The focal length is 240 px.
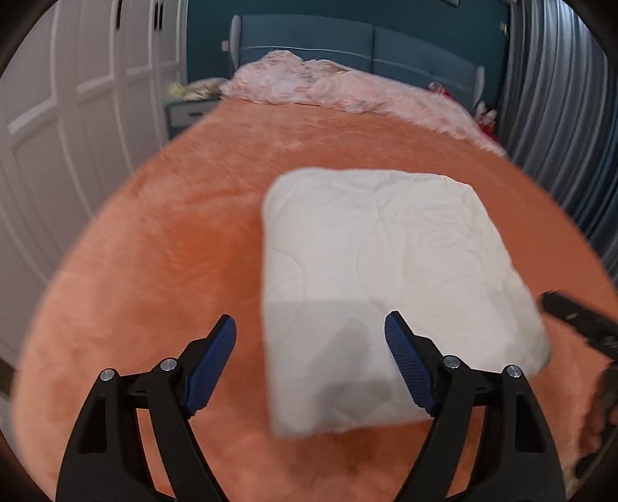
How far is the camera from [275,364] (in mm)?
137

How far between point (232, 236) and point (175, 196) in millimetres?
162

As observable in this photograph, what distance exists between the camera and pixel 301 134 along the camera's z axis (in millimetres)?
647

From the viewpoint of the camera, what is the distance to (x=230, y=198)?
1.221ft

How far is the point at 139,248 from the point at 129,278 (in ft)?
0.180

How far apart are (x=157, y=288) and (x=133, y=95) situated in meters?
1.345

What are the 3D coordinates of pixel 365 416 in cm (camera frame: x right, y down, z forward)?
(3.3, 9.7, 11.3)

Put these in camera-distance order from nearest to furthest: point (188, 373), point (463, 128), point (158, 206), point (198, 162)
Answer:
point (188, 373)
point (158, 206)
point (198, 162)
point (463, 128)

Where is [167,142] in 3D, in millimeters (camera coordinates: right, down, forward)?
(-1014, -783, 1349)

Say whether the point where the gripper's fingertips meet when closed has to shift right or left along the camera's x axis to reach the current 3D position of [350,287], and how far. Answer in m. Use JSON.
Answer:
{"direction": "right", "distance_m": 0.028}

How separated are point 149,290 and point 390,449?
296mm

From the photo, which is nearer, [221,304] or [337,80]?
[221,304]

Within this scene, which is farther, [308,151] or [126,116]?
[126,116]

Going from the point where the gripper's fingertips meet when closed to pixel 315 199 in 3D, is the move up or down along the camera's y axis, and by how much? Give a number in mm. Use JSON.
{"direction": "up", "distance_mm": 88}

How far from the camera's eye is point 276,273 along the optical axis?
0.181m

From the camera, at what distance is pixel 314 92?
3.243 ft

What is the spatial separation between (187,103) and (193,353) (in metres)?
1.705

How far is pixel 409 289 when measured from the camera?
6.34 inches

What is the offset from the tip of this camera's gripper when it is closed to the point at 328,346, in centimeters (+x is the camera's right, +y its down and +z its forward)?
(1.2, 2.2, 0.6)

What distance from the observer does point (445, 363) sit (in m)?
0.068

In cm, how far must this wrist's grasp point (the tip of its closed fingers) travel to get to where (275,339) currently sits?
3.6

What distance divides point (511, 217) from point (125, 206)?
89.2 centimetres

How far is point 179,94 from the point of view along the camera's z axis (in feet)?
3.980

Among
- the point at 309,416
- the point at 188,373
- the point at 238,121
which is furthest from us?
the point at 238,121

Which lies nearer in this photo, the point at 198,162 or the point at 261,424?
the point at 261,424

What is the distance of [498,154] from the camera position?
3.430ft

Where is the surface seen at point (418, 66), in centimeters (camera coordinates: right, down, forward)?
(76.7, -130.6, 116.5)
